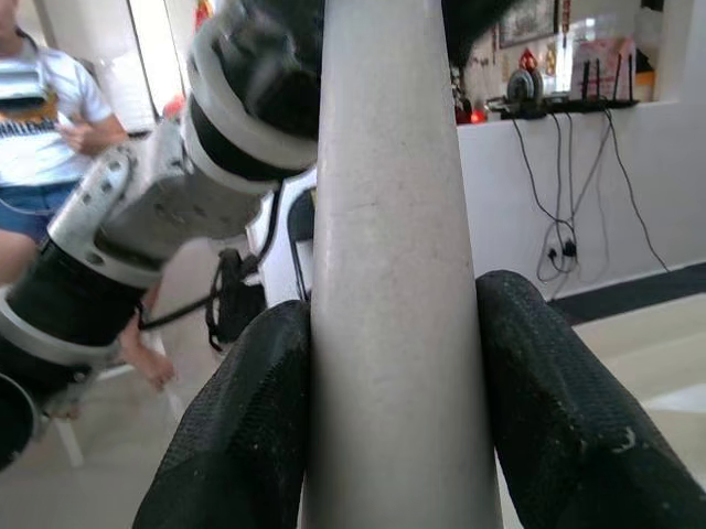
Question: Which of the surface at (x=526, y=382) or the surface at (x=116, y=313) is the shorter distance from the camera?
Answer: The surface at (x=526, y=382) sits closer.

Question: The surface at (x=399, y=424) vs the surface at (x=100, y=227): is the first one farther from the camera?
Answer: Nope

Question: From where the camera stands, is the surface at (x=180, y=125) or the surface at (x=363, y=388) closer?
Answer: The closer one is the surface at (x=363, y=388).

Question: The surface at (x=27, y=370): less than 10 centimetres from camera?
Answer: Nope

